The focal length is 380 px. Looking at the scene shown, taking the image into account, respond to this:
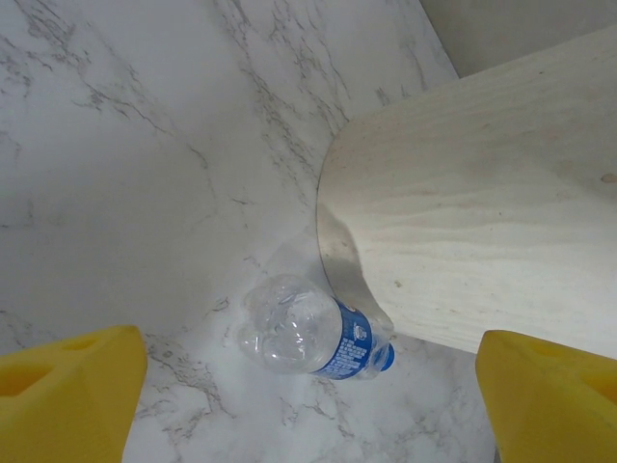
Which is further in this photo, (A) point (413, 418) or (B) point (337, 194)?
(A) point (413, 418)

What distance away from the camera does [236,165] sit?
10.25 inches

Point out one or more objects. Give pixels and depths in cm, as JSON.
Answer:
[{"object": "bin wall", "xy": [482, 212], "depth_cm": 21.6}]

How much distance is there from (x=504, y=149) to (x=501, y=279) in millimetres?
74

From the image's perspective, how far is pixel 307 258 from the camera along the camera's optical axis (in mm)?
310

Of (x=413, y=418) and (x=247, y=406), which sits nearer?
(x=247, y=406)

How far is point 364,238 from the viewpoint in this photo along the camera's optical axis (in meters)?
0.282

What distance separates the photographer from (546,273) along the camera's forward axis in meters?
0.197

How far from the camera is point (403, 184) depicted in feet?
0.842

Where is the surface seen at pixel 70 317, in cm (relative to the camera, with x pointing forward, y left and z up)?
(18.6, 11.7, -4.4)

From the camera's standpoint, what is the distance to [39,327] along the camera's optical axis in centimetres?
17.6

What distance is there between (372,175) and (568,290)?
0.465ft

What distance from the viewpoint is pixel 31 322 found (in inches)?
6.85

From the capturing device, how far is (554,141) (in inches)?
7.56

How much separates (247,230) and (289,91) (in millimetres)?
118

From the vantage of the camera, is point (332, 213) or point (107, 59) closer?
point (107, 59)

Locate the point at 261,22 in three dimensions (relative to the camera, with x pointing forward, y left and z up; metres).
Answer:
(0.279, 0.034, 0.154)

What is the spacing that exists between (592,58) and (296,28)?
8.11 inches
